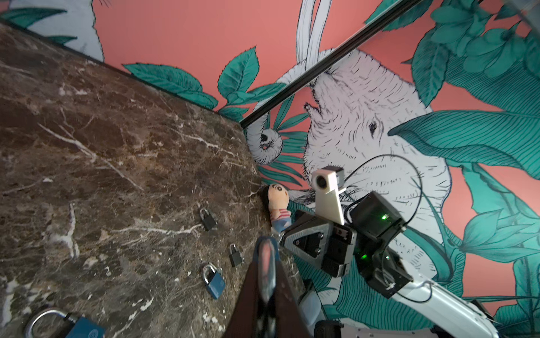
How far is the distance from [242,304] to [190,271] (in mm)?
374

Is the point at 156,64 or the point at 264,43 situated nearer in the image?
the point at 156,64

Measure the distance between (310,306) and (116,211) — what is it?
639mm

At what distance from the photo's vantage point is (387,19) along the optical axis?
700 millimetres

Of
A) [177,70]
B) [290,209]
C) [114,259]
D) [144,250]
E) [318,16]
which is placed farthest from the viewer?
[290,209]

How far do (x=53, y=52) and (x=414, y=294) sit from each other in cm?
75.3

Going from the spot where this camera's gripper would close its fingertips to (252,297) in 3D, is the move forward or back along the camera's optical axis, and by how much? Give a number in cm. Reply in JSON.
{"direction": "back", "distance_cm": 2.5}

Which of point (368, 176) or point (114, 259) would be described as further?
point (368, 176)

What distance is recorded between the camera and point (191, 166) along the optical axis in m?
0.509

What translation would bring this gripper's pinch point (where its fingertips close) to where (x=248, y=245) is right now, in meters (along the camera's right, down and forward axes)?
(-0.046, 0.177, 0.467)

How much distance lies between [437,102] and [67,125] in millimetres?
964

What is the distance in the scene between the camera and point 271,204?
27.83 inches

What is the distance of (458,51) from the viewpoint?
0.611m

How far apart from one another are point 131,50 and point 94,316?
1.637ft

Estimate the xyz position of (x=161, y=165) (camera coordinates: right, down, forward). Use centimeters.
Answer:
(-23.4, 0.5, 43.1)

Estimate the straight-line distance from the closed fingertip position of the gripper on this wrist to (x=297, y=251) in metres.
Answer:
0.192

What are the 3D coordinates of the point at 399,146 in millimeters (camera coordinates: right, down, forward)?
(481, -55, 673)

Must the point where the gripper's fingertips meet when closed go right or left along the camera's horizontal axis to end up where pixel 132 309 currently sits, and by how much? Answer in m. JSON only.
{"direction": "left", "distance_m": 0.193}

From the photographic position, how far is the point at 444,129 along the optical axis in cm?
61.6

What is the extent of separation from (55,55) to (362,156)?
86.5cm

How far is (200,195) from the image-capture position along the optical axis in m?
0.487

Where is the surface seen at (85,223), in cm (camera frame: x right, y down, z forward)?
(-26.1, 8.4, 27.7)

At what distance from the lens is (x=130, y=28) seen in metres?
0.418

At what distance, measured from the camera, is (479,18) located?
592 millimetres

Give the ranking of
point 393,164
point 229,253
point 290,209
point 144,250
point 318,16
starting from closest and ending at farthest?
point 144,250 → point 229,253 → point 318,16 → point 393,164 → point 290,209

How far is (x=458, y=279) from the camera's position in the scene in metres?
0.593

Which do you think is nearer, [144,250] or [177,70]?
[144,250]
